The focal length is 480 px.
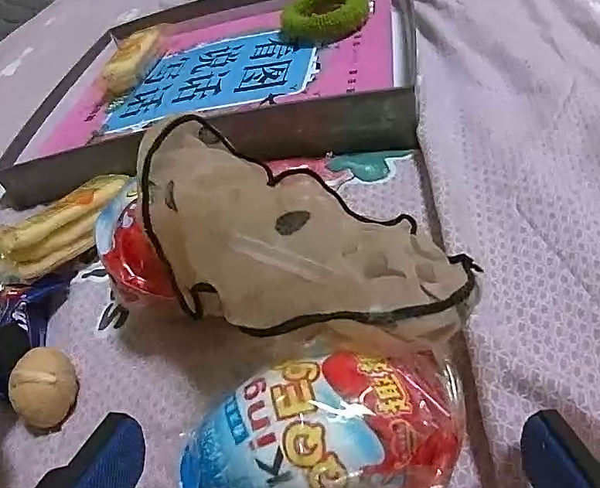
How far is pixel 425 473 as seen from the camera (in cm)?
9.8

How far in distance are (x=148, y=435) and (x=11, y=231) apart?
0.139 m

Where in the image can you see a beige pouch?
(285, 236)

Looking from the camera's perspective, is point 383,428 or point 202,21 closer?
point 383,428

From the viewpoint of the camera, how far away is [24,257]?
0.692ft

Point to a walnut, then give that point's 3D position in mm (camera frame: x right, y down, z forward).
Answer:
[42,387], at (-100, 52, 157)

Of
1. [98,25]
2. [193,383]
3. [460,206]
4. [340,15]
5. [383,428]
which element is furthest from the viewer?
[98,25]

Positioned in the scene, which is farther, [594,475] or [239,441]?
[239,441]

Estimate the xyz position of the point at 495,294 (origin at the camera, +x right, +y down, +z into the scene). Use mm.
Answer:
(68, 17, 155)

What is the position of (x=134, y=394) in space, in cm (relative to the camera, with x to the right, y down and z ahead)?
(-6.4, 5.6, 16.8)

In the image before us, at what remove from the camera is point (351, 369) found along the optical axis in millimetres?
105

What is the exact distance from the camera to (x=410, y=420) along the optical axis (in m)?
0.098

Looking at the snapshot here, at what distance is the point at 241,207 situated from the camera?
0.114 m

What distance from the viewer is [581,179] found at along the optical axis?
0.592ft

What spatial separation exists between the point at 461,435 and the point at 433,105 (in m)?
0.190

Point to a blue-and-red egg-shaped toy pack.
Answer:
[324,460]

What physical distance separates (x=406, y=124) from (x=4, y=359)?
0.217m

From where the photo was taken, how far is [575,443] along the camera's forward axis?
84 millimetres

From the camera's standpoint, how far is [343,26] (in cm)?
33.1

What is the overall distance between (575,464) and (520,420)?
0.042 metres
